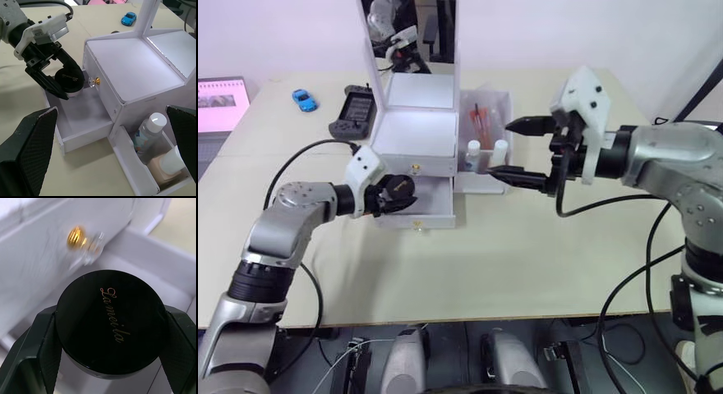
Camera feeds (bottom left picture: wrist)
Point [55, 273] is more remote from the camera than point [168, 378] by 2.2 cm.
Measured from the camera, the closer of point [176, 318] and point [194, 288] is point [176, 318].
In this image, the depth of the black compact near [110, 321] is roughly 7.5 cm.
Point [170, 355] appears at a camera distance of 7.4 cm.
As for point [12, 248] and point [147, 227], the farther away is point [147, 227].
